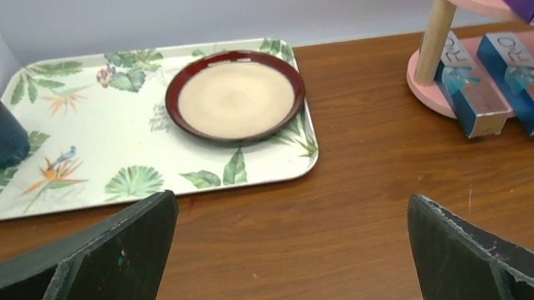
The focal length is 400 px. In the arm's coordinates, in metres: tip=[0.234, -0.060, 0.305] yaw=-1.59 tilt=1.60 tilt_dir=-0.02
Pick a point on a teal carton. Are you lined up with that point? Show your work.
Teal carton: pixel (483, 112)
Spot straight below the gripper: below the image
Gap right in the image ≈ 0.231 m
Gap up in the image ≈ 0.287 m
Image right, in the arm's axes = (cos(yaw), sin(yaw)) = (cos(-1.59), sin(-1.59)) = (-0.019, -1.000)
Image up, in the arm's axes = (-sin(yaw), cos(yaw)) = (1.000, -0.019)
Move = gap right × image right + gap up × image up = 0.231 × (-0.019, -1.000) + 0.287 × (1.000, -0.019) = (0.283, -0.236) m
Target = tip + move = (0.234, -0.060) + (0.283, -0.236) = (0.517, -0.296) m
Distance to move = √(0.283² + (-0.236)²) = 0.368 m
Lined up (within 0.02 m)? 0.368 ≥ 0.02, so no
